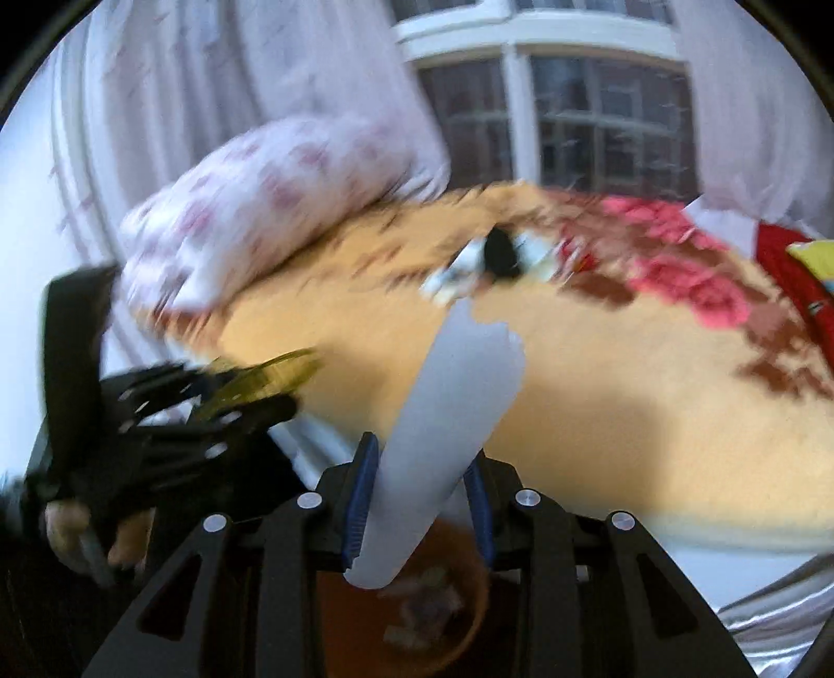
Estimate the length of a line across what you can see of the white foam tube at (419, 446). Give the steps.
Real size: about 2.8 cm
Edges: (391, 433), (466, 470)
Size in pixels = sqrt((466 - 391)^2 + (470 - 433)^2) = 84 px
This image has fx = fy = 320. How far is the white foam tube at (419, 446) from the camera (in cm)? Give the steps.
Depth = focal length * real size / size in pixels = 320 * 2.8 / 84 = 10.7 cm
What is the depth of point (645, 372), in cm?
20.2
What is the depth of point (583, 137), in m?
0.60
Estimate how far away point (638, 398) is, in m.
0.19
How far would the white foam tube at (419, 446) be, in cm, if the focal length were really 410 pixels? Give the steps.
Depth = focal length * real size / size in pixels = 410 * 2.8 / 84 = 13.7 cm
